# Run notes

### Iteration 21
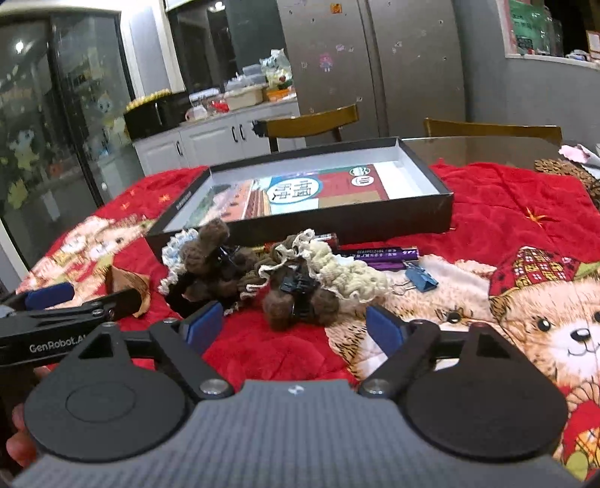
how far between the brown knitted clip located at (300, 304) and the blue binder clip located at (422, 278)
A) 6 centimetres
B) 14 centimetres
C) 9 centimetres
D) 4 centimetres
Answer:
C)
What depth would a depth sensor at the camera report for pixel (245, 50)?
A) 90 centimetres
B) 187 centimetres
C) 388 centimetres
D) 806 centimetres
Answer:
B)
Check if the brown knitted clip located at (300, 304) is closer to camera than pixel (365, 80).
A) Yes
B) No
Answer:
A)

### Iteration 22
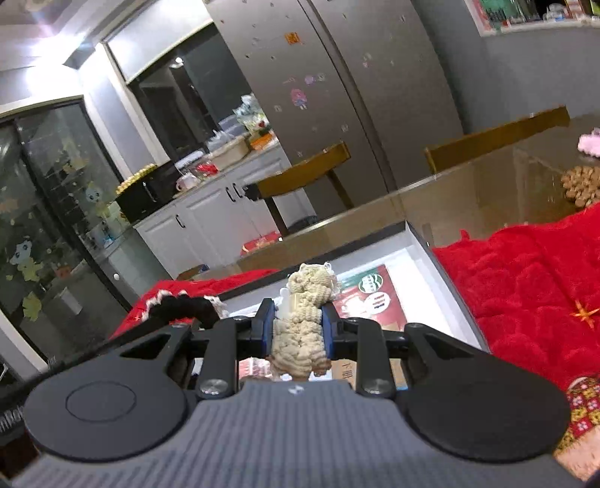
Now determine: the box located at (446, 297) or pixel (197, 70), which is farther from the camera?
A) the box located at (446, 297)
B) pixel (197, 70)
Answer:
B)
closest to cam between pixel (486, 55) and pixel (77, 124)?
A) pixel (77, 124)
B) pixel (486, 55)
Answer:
B)
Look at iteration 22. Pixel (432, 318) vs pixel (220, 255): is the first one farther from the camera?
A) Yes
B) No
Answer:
B)

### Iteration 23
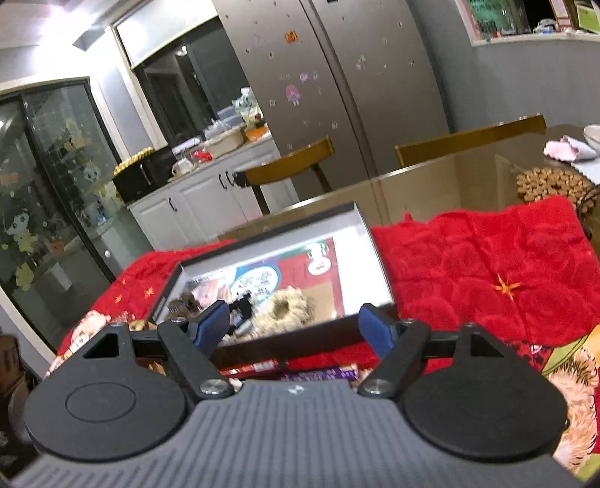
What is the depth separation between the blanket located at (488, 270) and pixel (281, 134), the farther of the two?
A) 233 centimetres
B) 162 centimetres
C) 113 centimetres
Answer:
C)
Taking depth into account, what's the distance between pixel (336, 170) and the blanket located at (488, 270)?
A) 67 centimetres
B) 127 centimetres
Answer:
B)

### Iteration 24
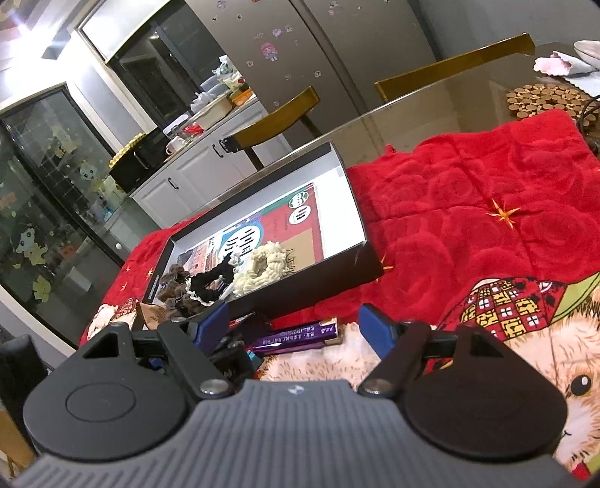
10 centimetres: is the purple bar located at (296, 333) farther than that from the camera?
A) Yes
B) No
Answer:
A)

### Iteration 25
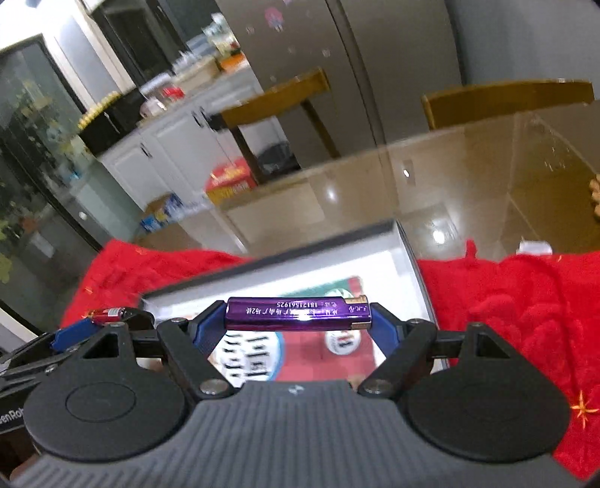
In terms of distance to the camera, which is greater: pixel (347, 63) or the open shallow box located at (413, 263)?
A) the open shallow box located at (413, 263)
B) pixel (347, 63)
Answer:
B)
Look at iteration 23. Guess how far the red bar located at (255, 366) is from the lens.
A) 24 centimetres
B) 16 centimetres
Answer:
A)
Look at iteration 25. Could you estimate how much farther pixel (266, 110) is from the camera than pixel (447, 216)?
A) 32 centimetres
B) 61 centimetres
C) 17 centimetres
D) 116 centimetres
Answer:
B)
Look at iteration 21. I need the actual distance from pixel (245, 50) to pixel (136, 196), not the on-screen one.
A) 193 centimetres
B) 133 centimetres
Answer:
A)
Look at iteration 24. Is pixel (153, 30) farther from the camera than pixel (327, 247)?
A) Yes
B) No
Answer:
A)
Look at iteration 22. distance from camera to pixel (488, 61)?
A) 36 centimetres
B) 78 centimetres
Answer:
B)
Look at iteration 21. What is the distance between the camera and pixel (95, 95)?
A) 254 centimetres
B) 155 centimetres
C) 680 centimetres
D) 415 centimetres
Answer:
B)
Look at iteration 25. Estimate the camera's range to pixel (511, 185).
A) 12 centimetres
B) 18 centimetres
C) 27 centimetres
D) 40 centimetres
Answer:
C)
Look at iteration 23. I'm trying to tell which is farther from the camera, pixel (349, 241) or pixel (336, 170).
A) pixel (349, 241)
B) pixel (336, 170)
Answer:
B)
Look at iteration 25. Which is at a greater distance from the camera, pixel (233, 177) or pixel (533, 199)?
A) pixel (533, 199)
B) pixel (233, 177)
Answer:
B)
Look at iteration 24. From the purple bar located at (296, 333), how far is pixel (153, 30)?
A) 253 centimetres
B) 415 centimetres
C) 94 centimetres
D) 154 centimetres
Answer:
A)
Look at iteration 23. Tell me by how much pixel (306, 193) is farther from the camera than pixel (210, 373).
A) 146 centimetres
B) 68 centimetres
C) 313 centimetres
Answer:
A)
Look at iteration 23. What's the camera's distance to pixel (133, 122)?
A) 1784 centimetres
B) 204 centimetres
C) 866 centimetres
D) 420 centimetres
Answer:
B)
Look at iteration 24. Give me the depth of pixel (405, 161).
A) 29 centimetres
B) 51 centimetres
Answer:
A)
